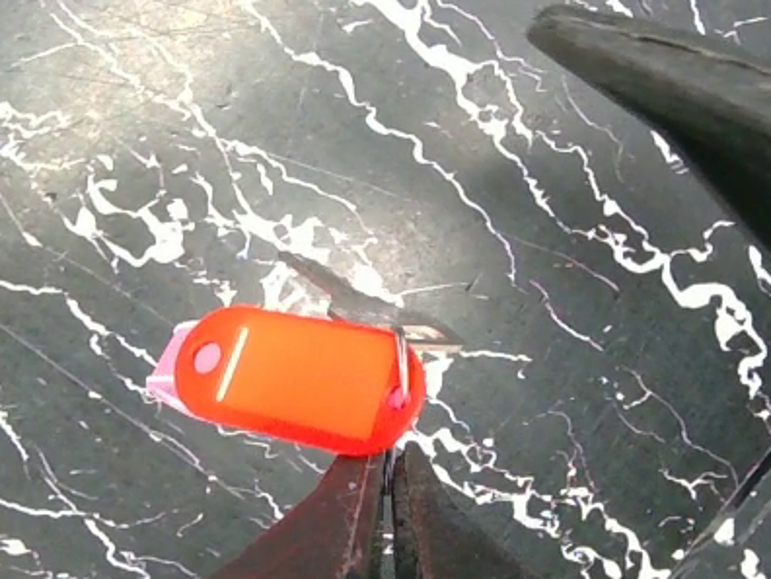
Question: how wide is the red-headed key, more than 50 millimetres?
Answer: no

